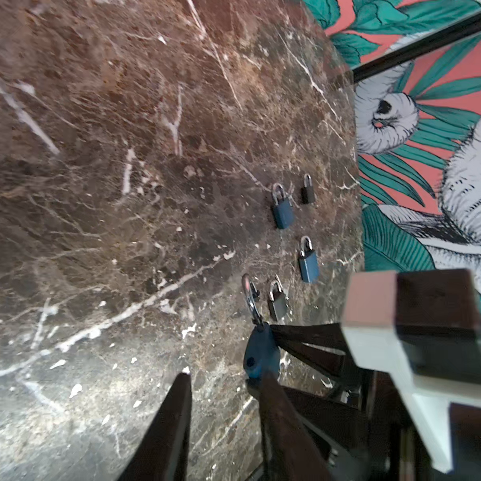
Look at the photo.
Operator: Compared with the dark grey padlock at <276, 301>, does the small black padlock at <308, 196> have more room between it and the photo's top edge? Return JSON.
Robot: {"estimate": "no"}
Operator: To drag a selection box from the center of the dark grey padlock at <276, 301> to the center of the small black padlock at <308, 196> in top-origin pixel coordinates, would the y displacement be negative or positive? Return JSON.
Robot: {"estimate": "negative"}
